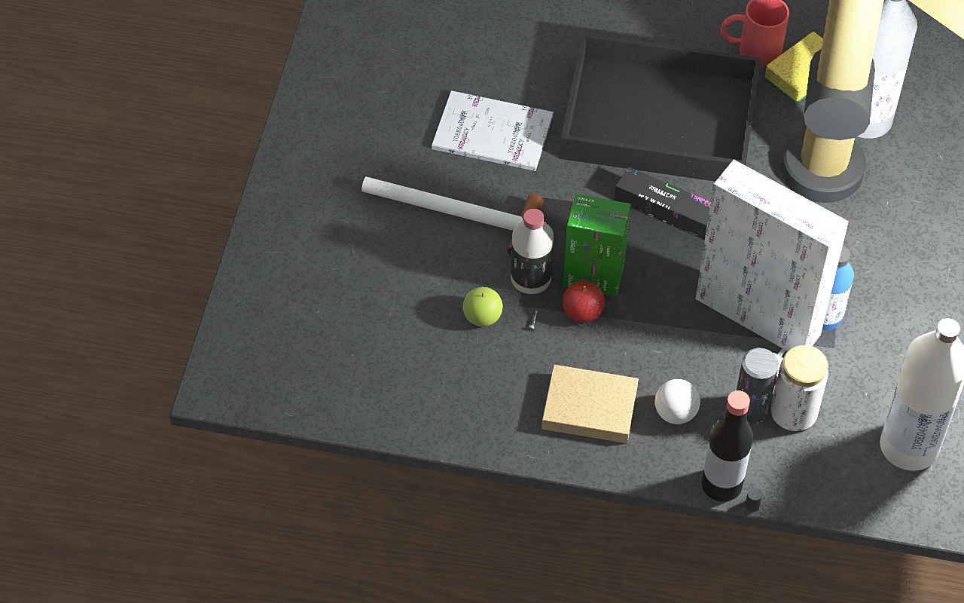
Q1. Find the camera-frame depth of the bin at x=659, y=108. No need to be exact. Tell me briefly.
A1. Maybe 12 feet.

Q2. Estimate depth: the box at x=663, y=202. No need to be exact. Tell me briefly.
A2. Looks like 11 feet.

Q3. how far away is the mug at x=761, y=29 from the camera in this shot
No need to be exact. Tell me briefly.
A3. 12 feet or so.

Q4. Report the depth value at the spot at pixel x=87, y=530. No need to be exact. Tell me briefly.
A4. Somewhere near 13 feet.

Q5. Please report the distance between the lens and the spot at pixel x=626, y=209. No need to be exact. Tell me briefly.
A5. About 11 feet.

